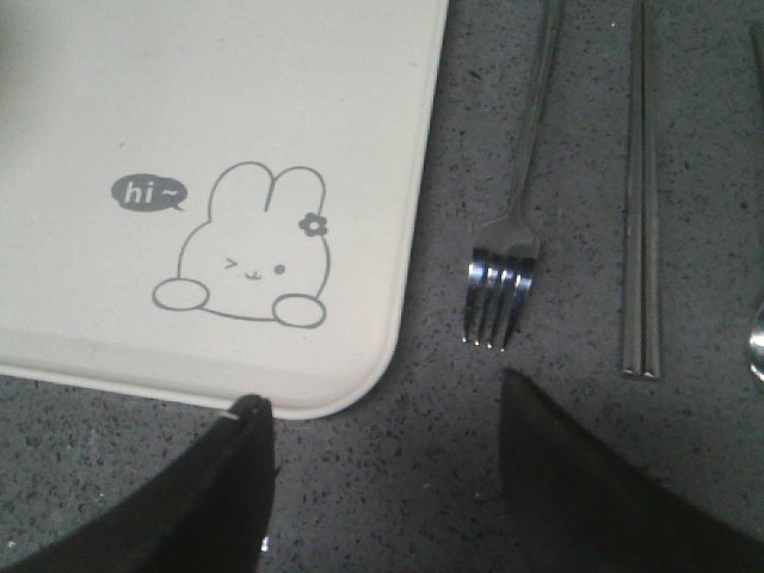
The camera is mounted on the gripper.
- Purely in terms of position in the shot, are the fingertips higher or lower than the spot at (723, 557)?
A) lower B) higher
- B)
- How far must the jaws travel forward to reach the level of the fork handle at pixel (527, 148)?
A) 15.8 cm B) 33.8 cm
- A)
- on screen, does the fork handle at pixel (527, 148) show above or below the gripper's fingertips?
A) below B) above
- B)
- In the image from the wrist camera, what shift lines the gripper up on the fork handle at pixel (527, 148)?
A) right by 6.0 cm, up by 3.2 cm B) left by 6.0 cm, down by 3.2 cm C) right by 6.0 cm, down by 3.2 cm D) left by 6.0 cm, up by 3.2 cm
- A)
